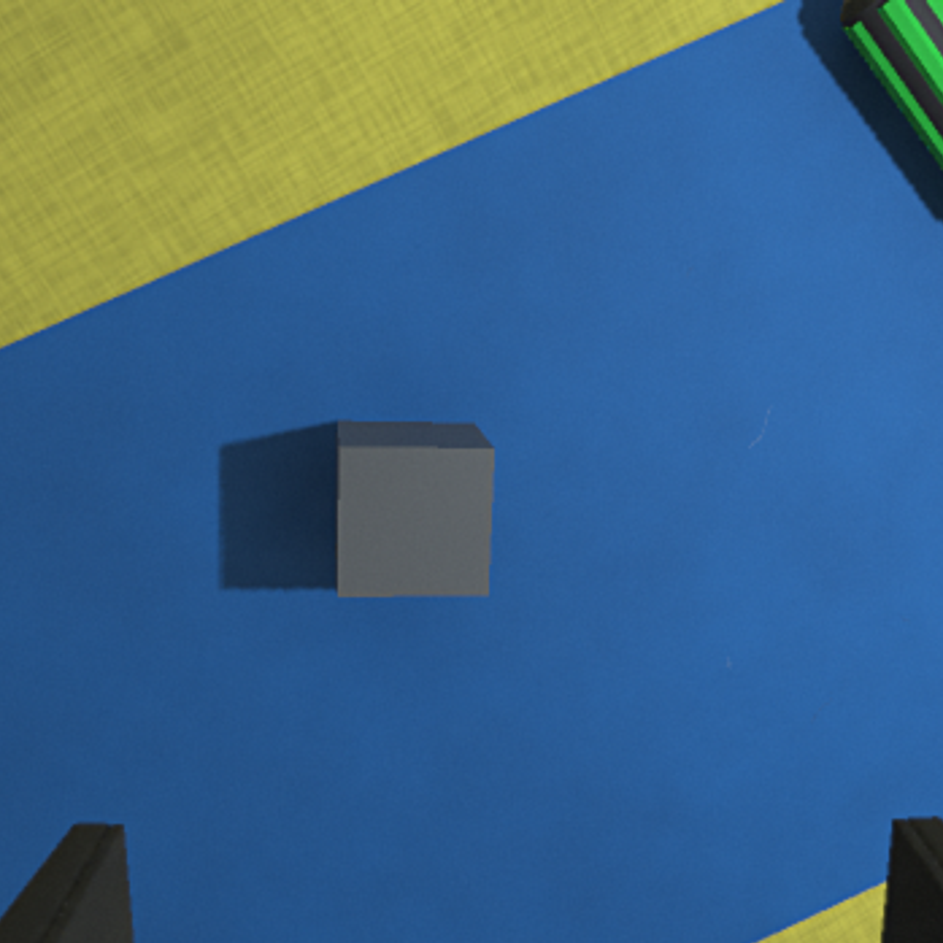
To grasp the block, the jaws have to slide left.
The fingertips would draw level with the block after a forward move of 6.0 inches.
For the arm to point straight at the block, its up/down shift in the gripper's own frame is 0.2 inches up.
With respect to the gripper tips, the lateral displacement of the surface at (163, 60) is 3.1 inches to the left.
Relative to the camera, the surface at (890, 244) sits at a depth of 12.3 inches.
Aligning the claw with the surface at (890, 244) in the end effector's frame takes 4.5 inches to the right and 2.6 inches up.
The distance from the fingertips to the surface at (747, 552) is 8.5 inches.
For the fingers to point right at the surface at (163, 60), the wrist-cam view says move up.
